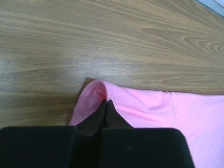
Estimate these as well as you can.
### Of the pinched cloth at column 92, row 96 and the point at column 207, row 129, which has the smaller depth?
Looks like the pinched cloth at column 92, row 96.

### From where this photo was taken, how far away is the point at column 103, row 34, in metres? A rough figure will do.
About 0.16 metres from the camera.

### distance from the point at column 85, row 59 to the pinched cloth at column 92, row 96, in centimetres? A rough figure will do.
Best guess: 4 centimetres.

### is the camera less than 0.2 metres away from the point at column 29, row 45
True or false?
True

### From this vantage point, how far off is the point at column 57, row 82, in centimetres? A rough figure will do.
That's 14 centimetres.

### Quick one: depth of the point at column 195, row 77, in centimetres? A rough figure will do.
Roughly 28 centimetres.

